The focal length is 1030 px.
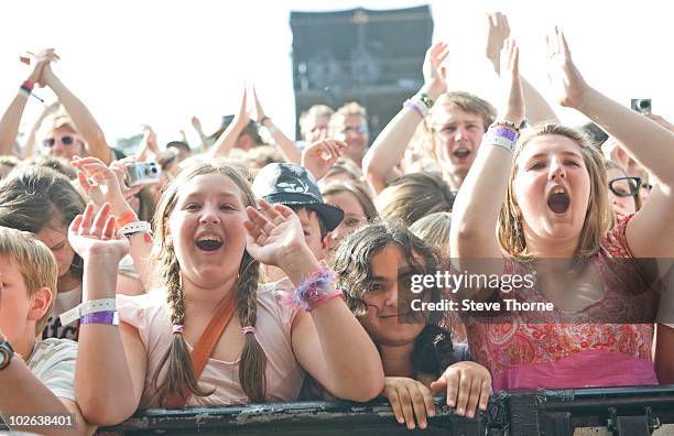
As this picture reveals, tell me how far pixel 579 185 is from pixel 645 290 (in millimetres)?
363

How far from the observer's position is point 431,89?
16.8 feet

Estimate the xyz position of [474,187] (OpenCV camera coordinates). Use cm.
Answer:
(37, -8, 280)

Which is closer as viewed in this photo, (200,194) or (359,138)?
(200,194)

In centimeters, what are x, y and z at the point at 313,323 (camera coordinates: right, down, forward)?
(-6, 28, 274)

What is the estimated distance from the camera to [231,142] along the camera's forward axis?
5.80 meters

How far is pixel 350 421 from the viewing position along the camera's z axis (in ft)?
7.76

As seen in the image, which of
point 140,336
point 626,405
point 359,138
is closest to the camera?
point 626,405

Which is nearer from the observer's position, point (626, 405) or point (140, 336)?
point (626, 405)

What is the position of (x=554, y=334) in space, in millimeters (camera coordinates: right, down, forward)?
(590, 315, 2787)

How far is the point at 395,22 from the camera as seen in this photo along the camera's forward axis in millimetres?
34438

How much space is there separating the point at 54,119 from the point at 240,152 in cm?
107

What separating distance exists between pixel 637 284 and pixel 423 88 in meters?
2.43

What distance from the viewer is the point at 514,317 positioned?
2834mm

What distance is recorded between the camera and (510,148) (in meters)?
2.88

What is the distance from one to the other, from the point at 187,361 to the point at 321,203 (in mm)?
1257

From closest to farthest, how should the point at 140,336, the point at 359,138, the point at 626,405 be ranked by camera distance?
the point at 626,405 < the point at 140,336 < the point at 359,138

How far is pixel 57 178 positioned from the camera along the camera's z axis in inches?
150

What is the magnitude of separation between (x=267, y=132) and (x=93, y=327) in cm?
365

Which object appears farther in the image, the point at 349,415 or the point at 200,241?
the point at 200,241

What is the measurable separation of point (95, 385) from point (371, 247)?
2.92 ft

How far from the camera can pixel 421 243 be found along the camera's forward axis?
3.02 m

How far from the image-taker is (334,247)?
3924mm
